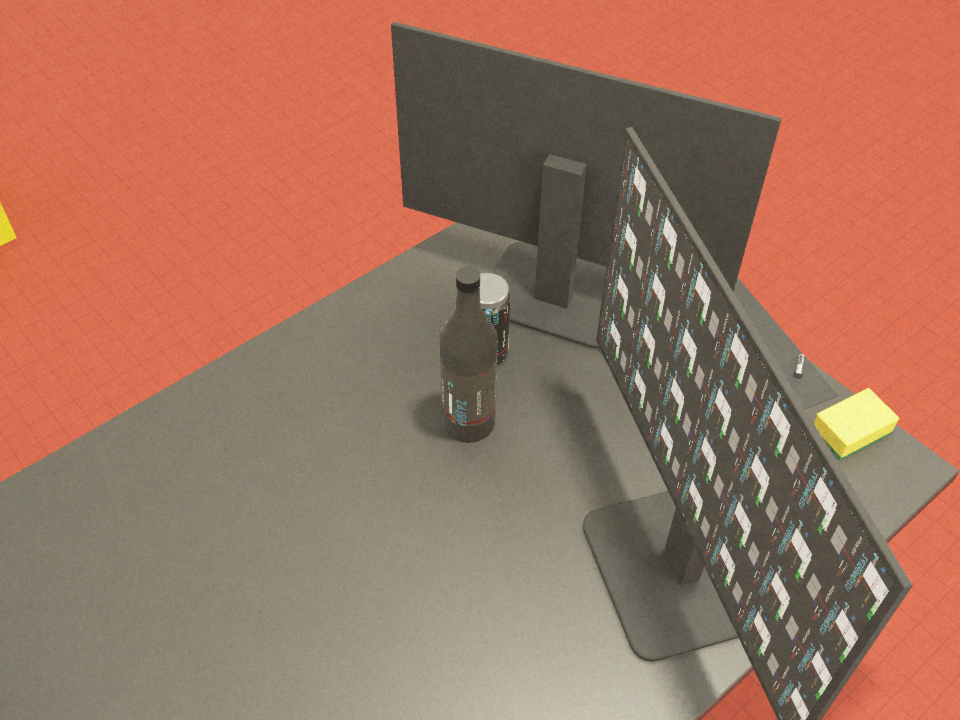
Q: depth of the monitor at pixel (x=562, y=165)
Answer in metres. Roughly is fine.
A: 1.4
Q: depth of the bottle at pixel (x=468, y=364)
Answer in metres. Roughly is fine.
A: 1.4
Q: depth of the surface at (x=549, y=56)
Answer in metres. Roughly is fine.
A: 3.3
Q: depth of the sponge at pixel (x=855, y=423)
Answer in metres. Roughly is fine.
A: 1.5
Q: depth of the surface at (x=734, y=81)
Answer in metres. Roughly is fine.
A: 3.3
Q: depth of the surface at (x=703, y=444)
Answer in metres. Roughly is fine.
A: 1.1
